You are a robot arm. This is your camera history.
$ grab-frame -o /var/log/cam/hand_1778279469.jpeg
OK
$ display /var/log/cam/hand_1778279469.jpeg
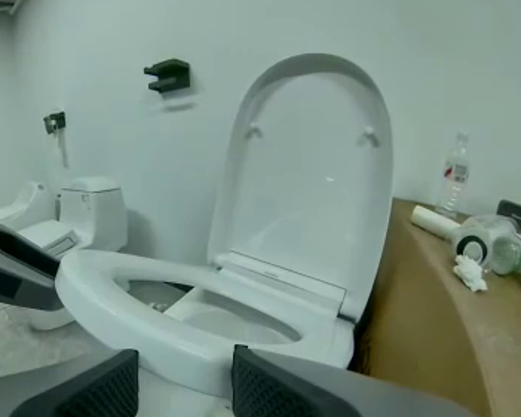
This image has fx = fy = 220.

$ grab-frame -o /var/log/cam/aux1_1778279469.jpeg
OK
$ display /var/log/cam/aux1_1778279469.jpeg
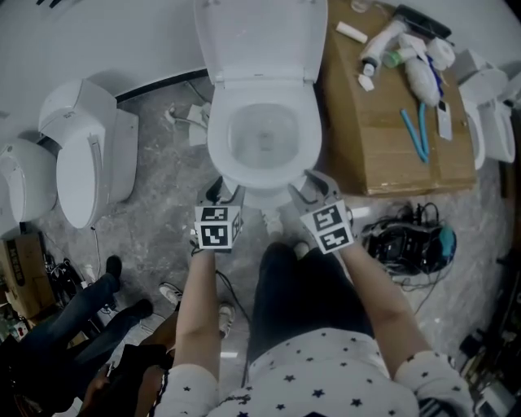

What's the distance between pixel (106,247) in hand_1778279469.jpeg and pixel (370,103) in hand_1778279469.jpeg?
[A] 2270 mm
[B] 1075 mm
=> B
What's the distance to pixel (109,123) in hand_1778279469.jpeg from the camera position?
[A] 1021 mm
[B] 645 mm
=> A
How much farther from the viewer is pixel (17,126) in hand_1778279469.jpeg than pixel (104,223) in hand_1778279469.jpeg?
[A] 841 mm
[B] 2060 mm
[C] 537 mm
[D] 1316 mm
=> C
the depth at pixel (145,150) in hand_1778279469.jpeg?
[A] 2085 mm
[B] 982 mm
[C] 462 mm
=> B
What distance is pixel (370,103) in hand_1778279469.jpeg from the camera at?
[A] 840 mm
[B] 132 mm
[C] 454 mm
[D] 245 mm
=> C
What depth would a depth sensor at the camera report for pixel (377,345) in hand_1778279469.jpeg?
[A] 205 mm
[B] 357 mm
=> B
